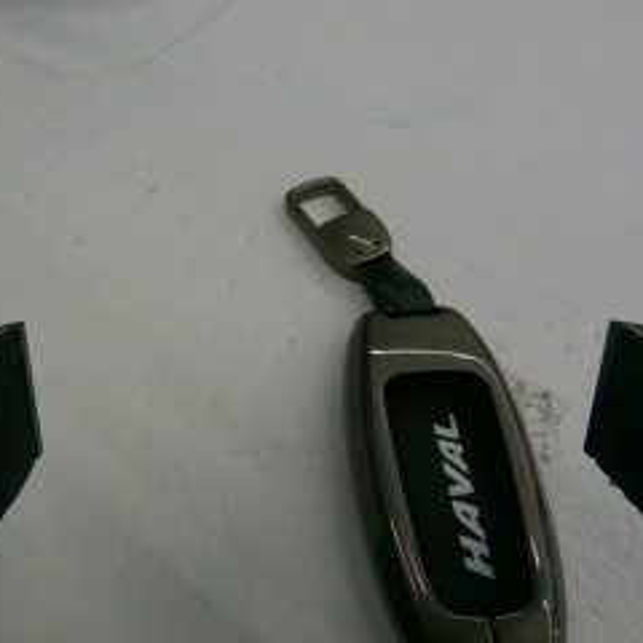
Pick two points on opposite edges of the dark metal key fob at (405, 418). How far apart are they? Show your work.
Physical size ≈ 3.8 cm
Endpoints: (349, 432), (508, 394)
Apparent size = √((508 − 349)² + (432 − 394)²) = 163 px
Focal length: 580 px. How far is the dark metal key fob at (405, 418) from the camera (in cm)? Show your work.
Depth = focal length × physical size ÷ apparent size = 580 × 3.8 ÷ 163 = 13.5 cm
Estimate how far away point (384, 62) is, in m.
0.25
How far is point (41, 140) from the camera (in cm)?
22.6
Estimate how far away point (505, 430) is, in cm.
13.1
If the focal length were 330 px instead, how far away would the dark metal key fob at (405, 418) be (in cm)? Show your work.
Depth = focal length × physical size ÷ apparent size = 330 × 3.8 ÷ 163 = 7.7 cm
